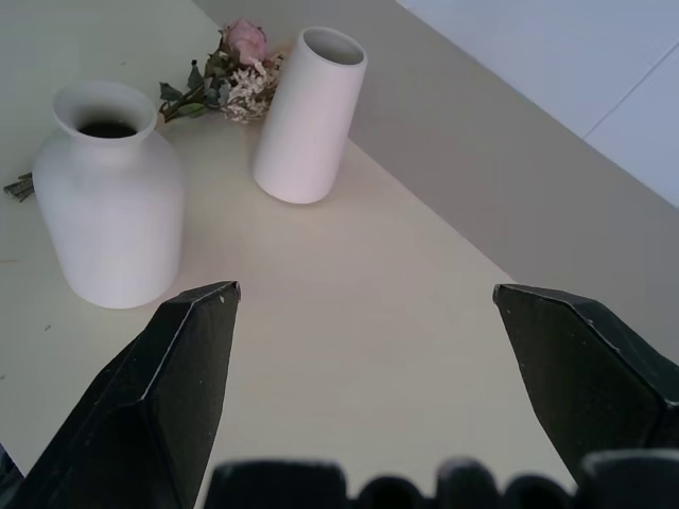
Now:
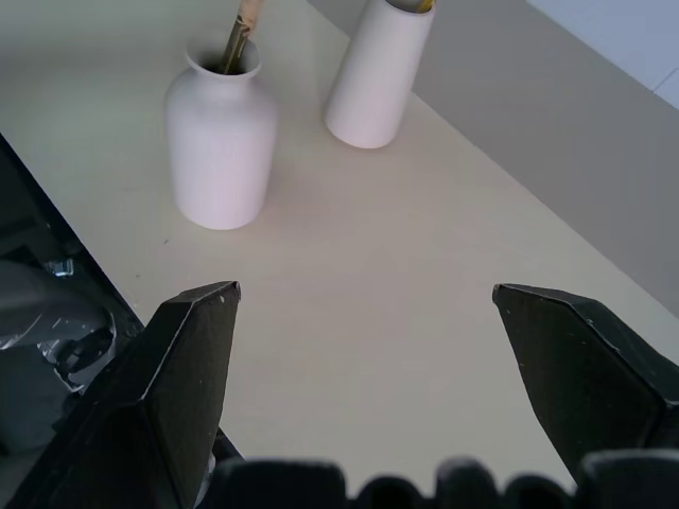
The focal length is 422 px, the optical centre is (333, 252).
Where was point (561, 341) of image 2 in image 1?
on the gripper
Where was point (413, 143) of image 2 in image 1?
[352, 196]
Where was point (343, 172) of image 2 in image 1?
[274, 231]
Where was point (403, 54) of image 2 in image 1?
[335, 106]
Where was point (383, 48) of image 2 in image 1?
[313, 99]
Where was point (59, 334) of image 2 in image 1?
out of view
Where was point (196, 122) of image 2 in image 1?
[77, 191]
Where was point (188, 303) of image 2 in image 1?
on the gripper
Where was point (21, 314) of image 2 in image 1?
out of view
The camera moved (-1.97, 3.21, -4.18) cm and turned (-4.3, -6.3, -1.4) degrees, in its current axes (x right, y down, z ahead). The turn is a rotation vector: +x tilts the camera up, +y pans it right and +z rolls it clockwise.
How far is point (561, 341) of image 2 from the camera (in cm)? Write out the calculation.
Same point in image 1: it moves with the camera, so can't triangulate
Estimated depth ~ 7.8 cm
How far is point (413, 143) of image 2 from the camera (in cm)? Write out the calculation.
Same point in image 1: (352, 196)
Lens distortion: small
With the camera's turn undone = (352, 196) rotated by (4.3, 6.3, 1.4) degrees = (401, 164)
Shift in y = 164 - 143 = 21 px
Pixels from centre = 164 - 252 = -88 px
Depth = (focal length * move down - pixels from centre * move ahead) / shift = (422 * 3.21 - (-88) * (-4.18)) / 21 = (1354.62 - 367.84) / 21 = 986.78 / 21 = 47.0 cm
